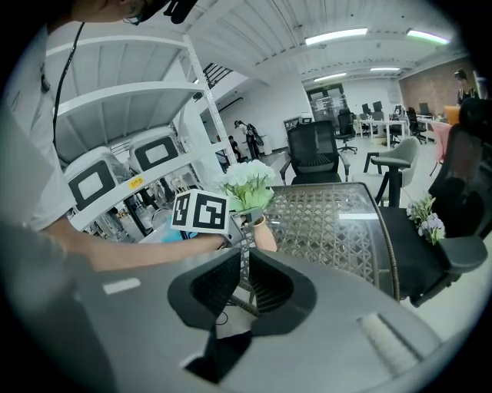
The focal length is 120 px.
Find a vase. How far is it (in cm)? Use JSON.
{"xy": [265, 242], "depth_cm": 31.0}
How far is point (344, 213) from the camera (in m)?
0.35
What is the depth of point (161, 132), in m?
0.55
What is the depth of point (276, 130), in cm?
375.1
